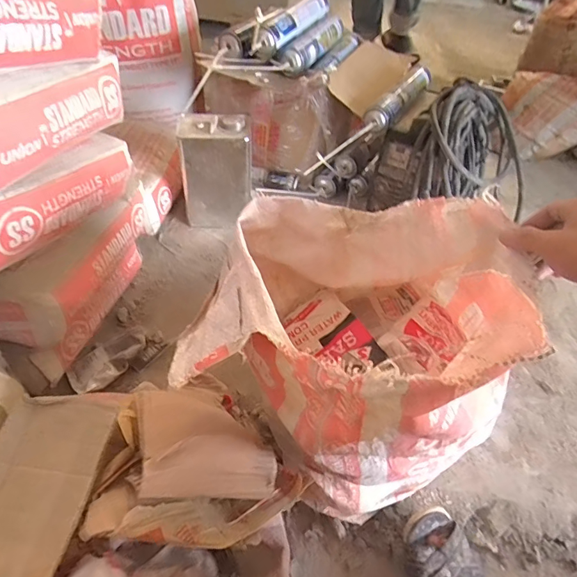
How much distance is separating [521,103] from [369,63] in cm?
54.1

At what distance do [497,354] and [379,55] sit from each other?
44.69 inches

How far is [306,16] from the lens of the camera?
3.356 feet

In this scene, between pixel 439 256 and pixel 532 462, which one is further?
pixel 532 462

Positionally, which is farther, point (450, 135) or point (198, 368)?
point (450, 135)

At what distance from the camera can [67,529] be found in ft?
1.37

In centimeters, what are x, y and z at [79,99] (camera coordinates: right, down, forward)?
(-28.2, -25.5, 57.4)

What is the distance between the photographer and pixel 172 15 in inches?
40.90

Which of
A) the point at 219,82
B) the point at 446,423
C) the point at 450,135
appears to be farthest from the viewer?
the point at 219,82

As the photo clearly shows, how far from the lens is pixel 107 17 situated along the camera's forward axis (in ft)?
3.27

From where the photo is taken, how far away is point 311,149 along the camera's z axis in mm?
1120

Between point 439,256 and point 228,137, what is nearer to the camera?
point 439,256

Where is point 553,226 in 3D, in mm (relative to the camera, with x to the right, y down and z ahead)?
(241, -57, 388)

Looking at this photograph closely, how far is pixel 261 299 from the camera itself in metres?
0.39

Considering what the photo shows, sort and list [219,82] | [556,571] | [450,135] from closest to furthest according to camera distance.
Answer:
[556,571], [450,135], [219,82]

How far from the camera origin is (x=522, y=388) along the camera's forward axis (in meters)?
0.81

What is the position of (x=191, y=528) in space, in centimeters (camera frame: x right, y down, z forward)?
(-10.4, 25.6, 45.5)

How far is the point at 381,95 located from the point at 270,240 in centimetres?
70.7

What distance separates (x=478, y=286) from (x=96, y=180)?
1.884 ft

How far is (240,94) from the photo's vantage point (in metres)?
1.07

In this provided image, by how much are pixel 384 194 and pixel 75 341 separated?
753 millimetres

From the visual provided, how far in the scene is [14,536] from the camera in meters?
0.43

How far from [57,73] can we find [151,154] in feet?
1.66
